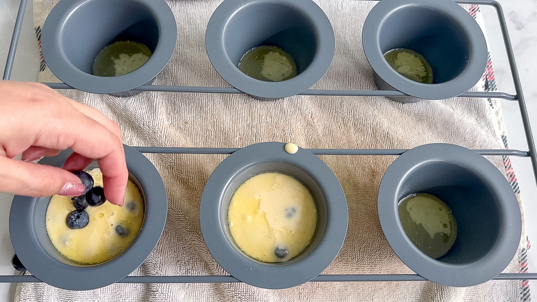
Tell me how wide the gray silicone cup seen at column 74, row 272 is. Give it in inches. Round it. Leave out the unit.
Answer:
4
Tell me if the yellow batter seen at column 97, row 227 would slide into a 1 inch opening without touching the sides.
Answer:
no
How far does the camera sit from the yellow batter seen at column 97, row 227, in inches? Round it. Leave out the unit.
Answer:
15
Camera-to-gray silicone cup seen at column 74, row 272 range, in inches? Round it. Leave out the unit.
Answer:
13
